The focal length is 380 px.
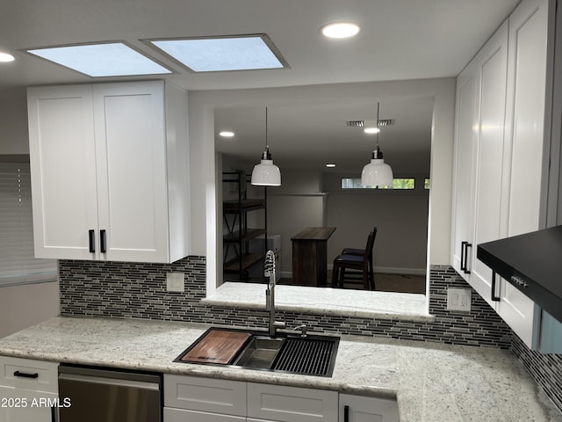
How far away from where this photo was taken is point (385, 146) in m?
4.12

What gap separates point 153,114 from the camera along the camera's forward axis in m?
2.03

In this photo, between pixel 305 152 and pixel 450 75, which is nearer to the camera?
pixel 450 75

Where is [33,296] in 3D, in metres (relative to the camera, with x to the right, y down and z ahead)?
(-2.16, 0.75, 3.31)

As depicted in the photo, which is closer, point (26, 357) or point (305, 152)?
point (26, 357)

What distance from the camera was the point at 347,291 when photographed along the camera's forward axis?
258 cm

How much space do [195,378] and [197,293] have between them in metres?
0.64

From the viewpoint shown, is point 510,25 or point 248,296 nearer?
point 510,25

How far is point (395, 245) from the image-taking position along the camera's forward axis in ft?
28.0

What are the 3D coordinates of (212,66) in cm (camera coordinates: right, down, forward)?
(-32, -68, 179)

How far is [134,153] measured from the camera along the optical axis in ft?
6.80

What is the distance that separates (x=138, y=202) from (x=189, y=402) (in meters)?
1.06

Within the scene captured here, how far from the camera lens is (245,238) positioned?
582 cm

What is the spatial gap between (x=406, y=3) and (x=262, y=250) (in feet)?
22.4

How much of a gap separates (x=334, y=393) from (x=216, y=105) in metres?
1.68

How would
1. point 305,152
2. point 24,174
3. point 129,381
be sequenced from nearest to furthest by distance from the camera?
point 129,381
point 24,174
point 305,152

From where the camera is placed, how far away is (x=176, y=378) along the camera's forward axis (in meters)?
1.83

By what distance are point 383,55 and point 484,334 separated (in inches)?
60.9

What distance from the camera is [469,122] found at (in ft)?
5.46

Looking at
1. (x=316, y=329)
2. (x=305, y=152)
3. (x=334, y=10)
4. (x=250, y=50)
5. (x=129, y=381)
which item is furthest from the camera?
(x=305, y=152)

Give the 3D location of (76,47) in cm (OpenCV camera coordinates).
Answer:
(-84, -67, 157)

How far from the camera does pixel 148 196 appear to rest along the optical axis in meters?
2.08

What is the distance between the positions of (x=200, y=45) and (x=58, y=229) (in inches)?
55.0
